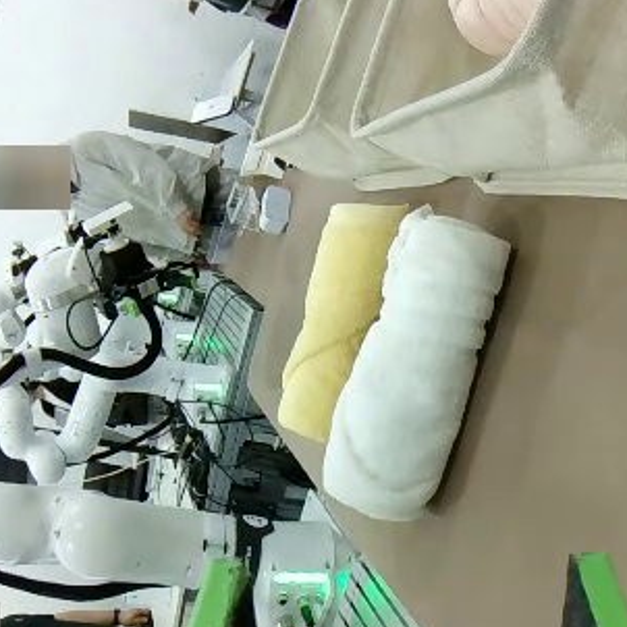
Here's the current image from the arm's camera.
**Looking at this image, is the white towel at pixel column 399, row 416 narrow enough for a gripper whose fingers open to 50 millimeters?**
no

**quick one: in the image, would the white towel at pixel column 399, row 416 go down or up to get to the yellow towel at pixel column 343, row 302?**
up

